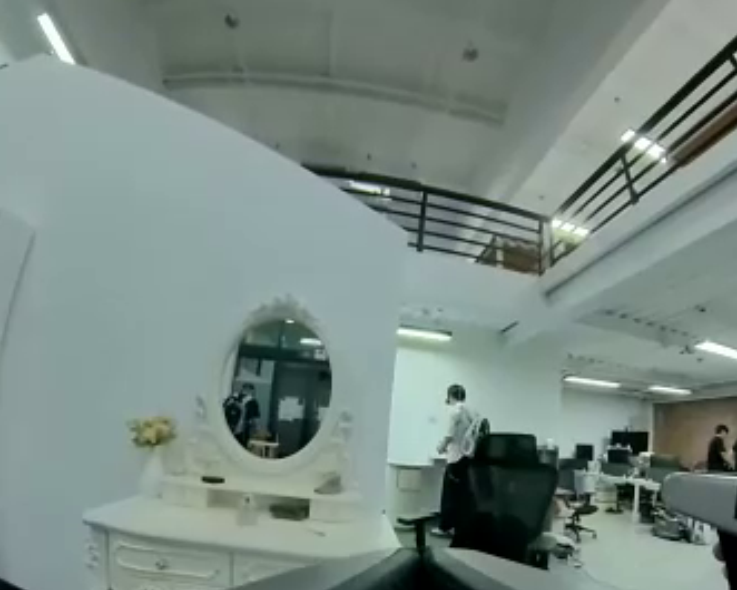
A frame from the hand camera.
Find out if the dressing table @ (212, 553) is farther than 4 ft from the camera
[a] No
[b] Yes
a
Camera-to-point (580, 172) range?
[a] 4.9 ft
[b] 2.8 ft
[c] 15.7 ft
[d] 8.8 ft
c
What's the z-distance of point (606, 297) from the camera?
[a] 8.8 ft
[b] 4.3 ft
a
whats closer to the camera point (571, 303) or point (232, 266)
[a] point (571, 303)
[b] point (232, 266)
b
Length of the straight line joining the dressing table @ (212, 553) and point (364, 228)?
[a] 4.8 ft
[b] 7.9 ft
a
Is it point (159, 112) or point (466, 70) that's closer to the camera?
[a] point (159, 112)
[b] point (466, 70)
a
